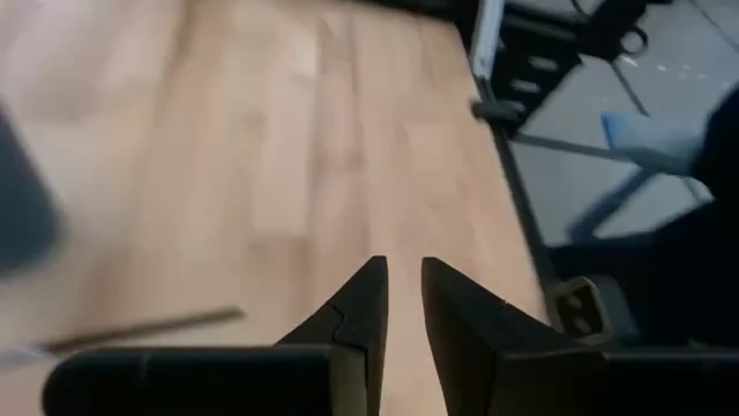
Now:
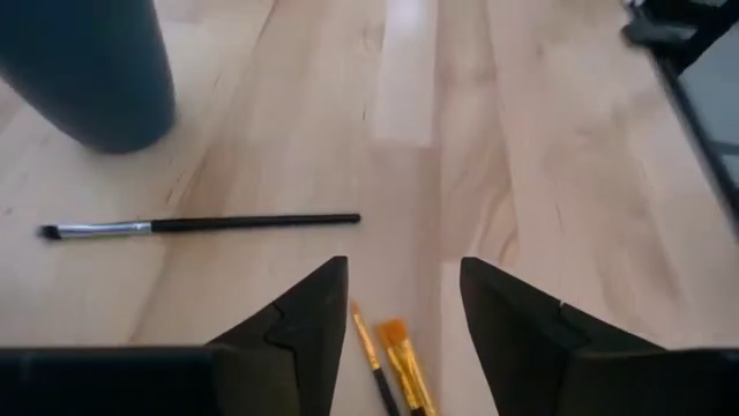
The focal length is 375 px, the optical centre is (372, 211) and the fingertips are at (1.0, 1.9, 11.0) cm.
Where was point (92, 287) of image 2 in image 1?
out of view
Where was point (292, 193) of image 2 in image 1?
[180, 296]
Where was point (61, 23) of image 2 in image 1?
out of view
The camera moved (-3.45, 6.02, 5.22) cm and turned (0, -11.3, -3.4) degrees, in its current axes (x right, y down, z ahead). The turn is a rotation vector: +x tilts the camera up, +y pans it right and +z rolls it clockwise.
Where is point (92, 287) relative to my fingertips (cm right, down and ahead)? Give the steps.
Match in image 1: out of view, so can't triangulate
Depth by eye ≈ 17.2 cm
Right of the camera ≈ -13.0 cm
Down from the camera ≈ 3.5 cm
From the fingertips = (right, down, depth) - fingertips = (-13.0, 3.5, 17.2) - (1.0, 1.9, 11.0) = (-14.0, 1.6, 6.2) cm
Between the fingers? no
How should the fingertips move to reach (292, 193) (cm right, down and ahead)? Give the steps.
Match in image 1: (180, 296)
Lens distortion: small
Corrected for the turn = (180, 296) rotated by (0, 11.3, 3.4) degrees = (262, 281)
Shift in y = 281 - 193 = 88 px
Pixels from centre = 281 - 211 = 70 px
Depth = (focal length * move down - pixels from centre * move ahead) / shift = (375 * 6.02 - 70 * 5.22) / 88 = (2257.5 - 365.4) / 88 = 1892.1 / 88 = 21.5 cm
Right of the camera = (x - centre x) * depth / focal length = (292 - 372) * 21.5 / 375 = -4.6 cm
Down from the camera = (y - centre y) * depth / focal length = (193 - 211) * 21.5 / 375 = -1.0 cm
From the fingertips = (right, down, depth) - fingertips = (-4.6, -1.0, 21.5) - (1.0, 1.9, 11.0) = (-5.6, -2.9, 10.5) cm
Between the fingers? no
